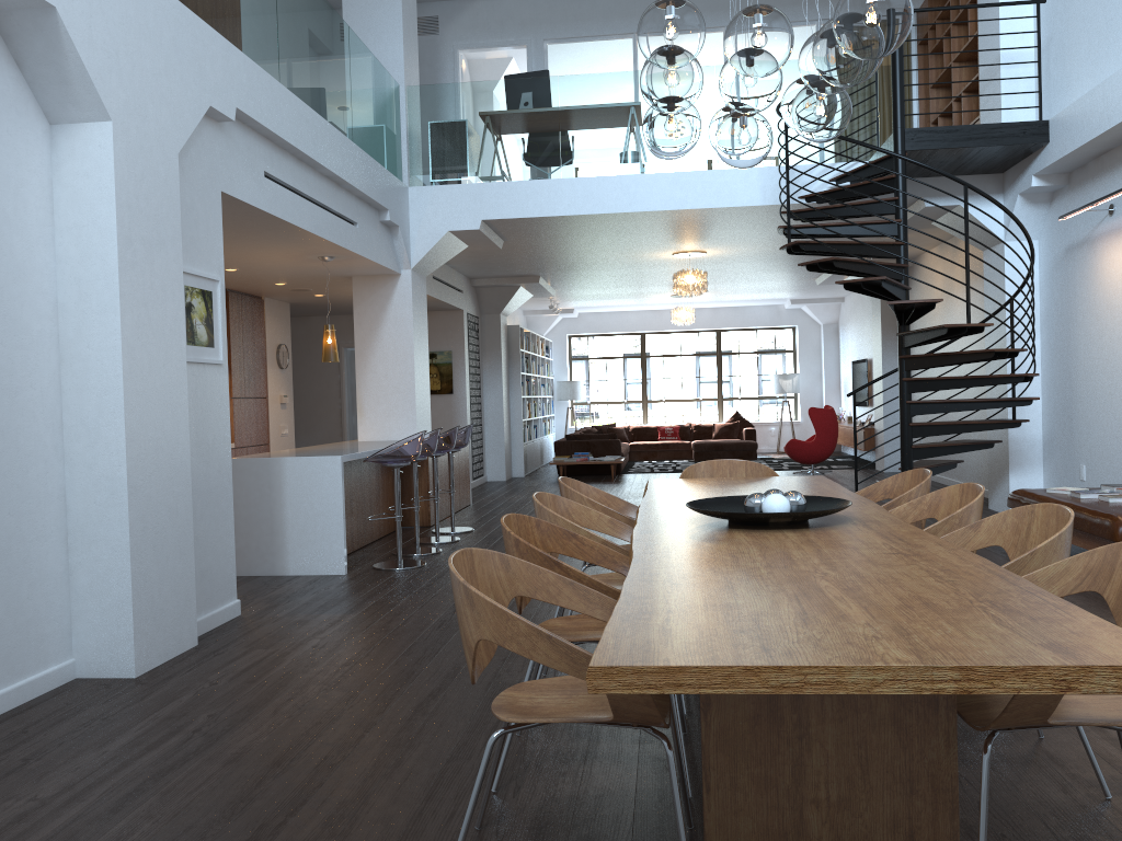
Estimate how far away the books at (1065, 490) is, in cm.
681.9
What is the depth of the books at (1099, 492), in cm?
649.6
